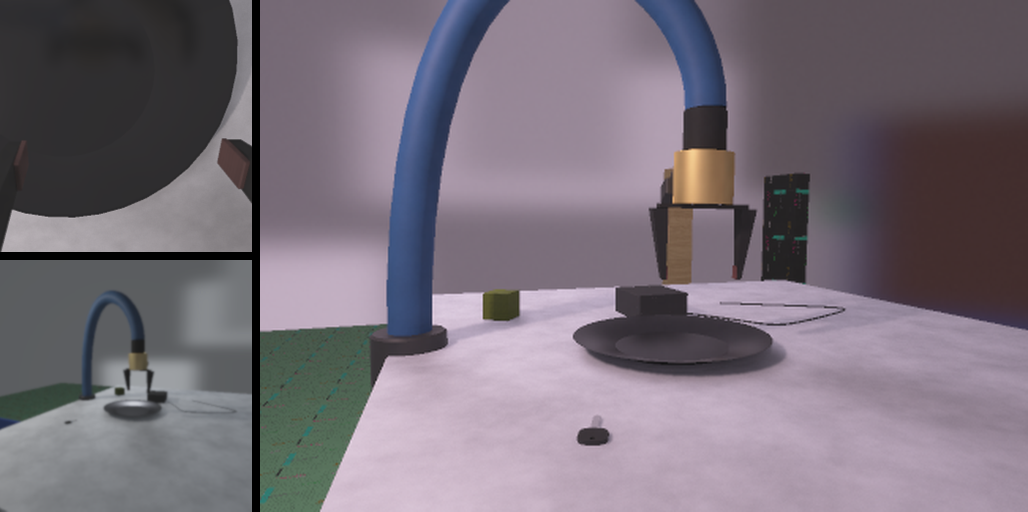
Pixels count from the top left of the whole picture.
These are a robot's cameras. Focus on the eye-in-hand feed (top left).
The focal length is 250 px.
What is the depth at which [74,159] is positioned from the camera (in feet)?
0.736

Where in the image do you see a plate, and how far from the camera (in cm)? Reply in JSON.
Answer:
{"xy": [62, 43], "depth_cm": 17.3}

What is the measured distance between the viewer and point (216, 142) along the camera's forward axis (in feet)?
0.803

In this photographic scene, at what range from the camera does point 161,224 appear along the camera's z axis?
0.928ft

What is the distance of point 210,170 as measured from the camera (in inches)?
10.20
